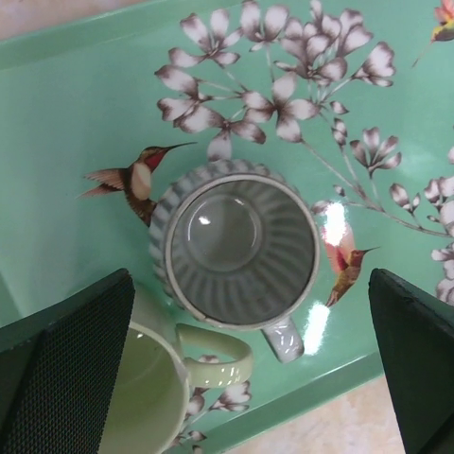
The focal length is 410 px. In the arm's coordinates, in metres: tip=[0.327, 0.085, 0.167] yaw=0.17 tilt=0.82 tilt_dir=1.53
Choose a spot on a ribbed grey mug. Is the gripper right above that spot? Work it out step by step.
Ribbed grey mug: pixel (234, 241)
Spot straight below the gripper: (206, 241)
Error right in the image ~ 0.020 m
Error up in the image ~ -0.001 m
Image right, in the arm's axes = (cos(yaw), sin(yaw)) = (cos(0.17), sin(0.17)) = (0.986, 0.169)
Image up, in the arm's axes = (-sin(yaw), cos(yaw)) = (-0.169, 0.986)
Move = error right * image right + error up * image up = 0.020 * (0.986, 0.169) + (-0.001) * (-0.169, 0.986) = (0.020, 0.002) m
Target = tip + move = (0.327, 0.085) + (0.020, 0.002) = (0.347, 0.087) m
Distance to move = sqrt(0.020**2 + 0.002**2) = 0.02010 m
Lined up (within 0.02 m)? 0.02010 >= 0.02, so no
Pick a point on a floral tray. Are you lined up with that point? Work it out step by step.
Floral tray: pixel (384, 98)
Spot straight below the gripper: (206, 241)
Error right in the image ~ 0.136 m
Error up in the image ~ 0.106 m
Image right, in the arm's axes = (cos(yaw), sin(yaw)) = (cos(0.17), sin(0.17)) = (0.986, 0.169)
Image up, in the arm's axes = (-sin(yaw), cos(yaw)) = (-0.169, 0.986)
Move = error right * image right + error up * image up = 0.136 * (0.986, 0.169) + 0.106 * (-0.169, 0.986) = (0.116, 0.128) m
Target = tip + move = (0.327, 0.085) + (0.116, 0.128) = (0.443, 0.213) m
Distance to move = sqrt(0.116**2 + 0.128**2) = 0.173 m
Lined up (within 0.02 m)? 0.173 >= 0.02, so no
